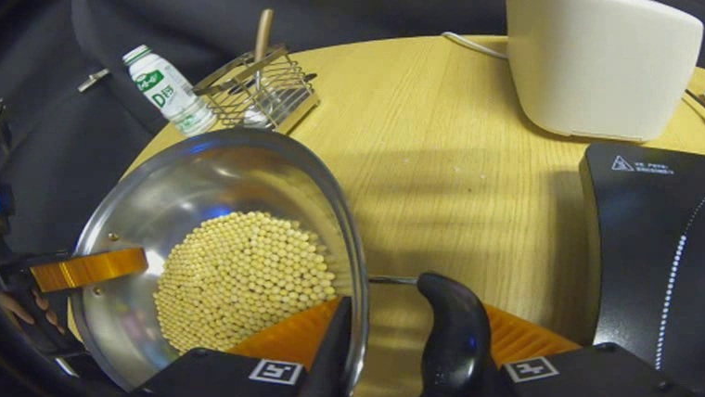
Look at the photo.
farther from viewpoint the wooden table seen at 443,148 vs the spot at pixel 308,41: the spot at pixel 308,41
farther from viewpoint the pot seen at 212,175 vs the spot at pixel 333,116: the spot at pixel 333,116
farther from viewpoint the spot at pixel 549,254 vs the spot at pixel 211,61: the spot at pixel 211,61
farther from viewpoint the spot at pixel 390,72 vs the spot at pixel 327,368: the spot at pixel 390,72
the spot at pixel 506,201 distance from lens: 17.6 centimetres
